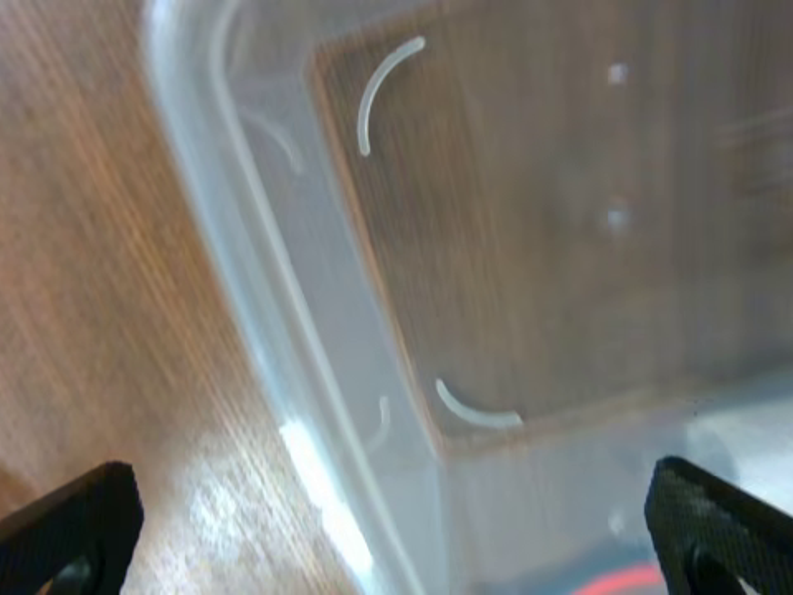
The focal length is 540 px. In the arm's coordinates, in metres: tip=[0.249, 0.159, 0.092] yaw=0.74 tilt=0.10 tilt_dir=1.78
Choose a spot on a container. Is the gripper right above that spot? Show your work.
Container: at (559, 205)
Where the gripper would land: (381, 287)
Error right in the image ~ 0.062 m
Error up in the image ~ 0.030 m
Image right, in the arm's axes = (cos(yaw), sin(yaw)) = (cos(0.74), sin(0.74)) = (0.738, 0.674)
Image up, in the arm's axes = (-sin(yaw), cos(yaw)) = (-0.674, 0.738)
Move = error right * image right + error up * image up = 0.062 * (0.738, 0.674) + 0.030 * (-0.674, 0.738) = (0.026, 0.064) m
Goal = tip + move = (0.249, 0.159) + (0.026, 0.064) = (0.275, 0.223) m
Distance to move = sqrt(0.026**2 + 0.064**2) = 0.069 m
Lined up (within 0.02 m)? 0.069 >= 0.02, so no
